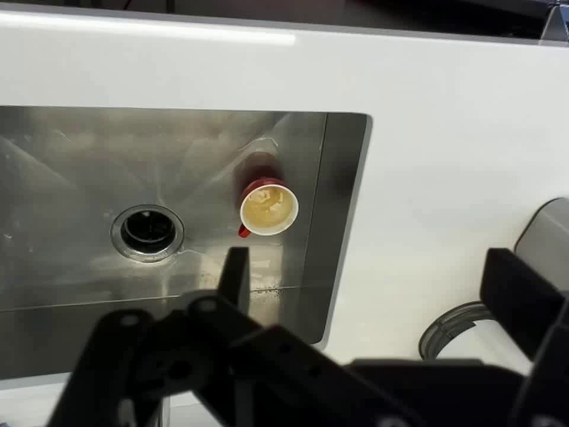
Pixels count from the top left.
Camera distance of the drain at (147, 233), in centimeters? About 72.7 cm.
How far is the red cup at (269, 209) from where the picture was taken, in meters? About 0.716 m.
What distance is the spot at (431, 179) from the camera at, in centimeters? About 58.1 cm.
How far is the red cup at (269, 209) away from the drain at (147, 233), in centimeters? About 21.0 cm.
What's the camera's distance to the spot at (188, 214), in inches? About 28.5 in.
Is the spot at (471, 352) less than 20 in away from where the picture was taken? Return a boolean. False
